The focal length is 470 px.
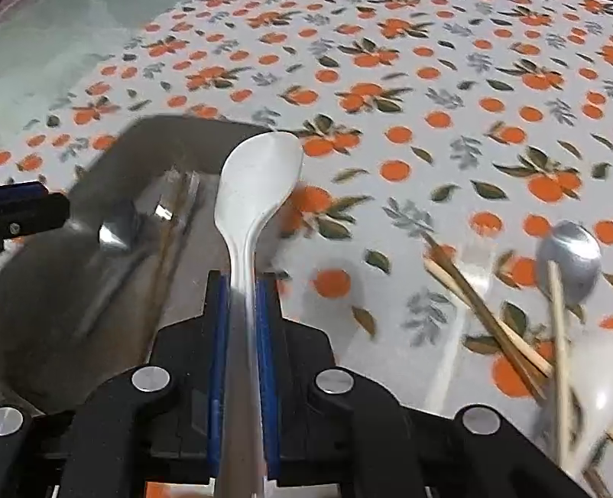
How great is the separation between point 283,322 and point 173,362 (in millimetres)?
26

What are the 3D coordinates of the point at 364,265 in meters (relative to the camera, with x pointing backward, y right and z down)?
(-0.279, 0.034, 0.010)

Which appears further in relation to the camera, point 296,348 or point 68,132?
point 68,132

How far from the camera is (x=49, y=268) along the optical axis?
0.871ft

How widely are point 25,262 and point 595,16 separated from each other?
0.641m

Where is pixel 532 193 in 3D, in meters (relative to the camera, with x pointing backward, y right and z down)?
(-0.296, 0.156, -0.032)

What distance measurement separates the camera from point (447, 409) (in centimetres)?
21.7

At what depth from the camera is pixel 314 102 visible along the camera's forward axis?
0.391m

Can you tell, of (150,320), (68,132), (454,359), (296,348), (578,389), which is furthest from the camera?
(68,132)

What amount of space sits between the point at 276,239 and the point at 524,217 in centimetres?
16.3

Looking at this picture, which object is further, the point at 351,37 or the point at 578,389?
the point at 351,37

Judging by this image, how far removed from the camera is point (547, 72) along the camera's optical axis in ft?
1.260

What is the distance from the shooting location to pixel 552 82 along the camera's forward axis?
37.5 centimetres

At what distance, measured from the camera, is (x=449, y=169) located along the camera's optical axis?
0.320 metres

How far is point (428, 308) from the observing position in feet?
0.835

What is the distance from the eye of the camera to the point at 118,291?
28.0 centimetres

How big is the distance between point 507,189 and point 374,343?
14.5 cm

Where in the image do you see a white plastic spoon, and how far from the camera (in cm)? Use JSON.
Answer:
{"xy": [256, 177], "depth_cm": 15.8}

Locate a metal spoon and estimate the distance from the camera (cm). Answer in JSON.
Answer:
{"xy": [569, 261], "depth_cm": 23.9}

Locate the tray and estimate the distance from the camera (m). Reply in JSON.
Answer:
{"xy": [30, 345], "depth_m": 0.255}
